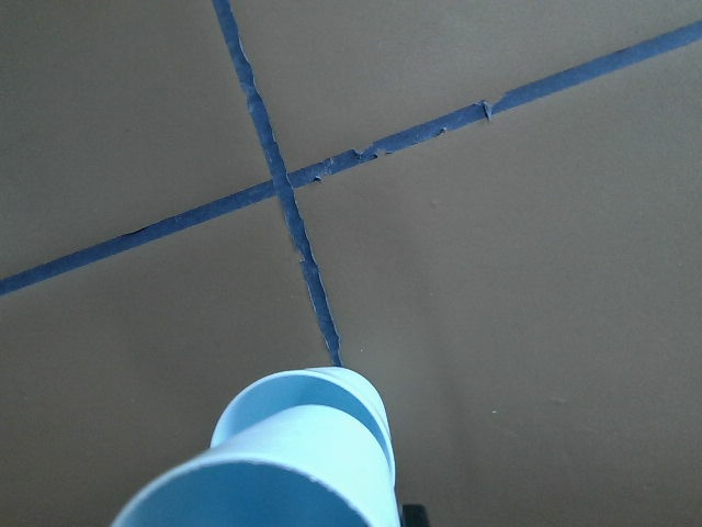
Prompt: Depth to point column 457, row 167, please.
Response: 28.9cm

Prompt: How far is it from point column 285, row 434 over to point column 657, row 336?
Response: 21.9cm

Prompt: What is the distance between the camera and point column 459, row 368?
Response: 28.2cm

Prompt: Is point column 329, row 169 at a shallower depth than point column 285, row 434? Reply YES or NO.
Response: NO

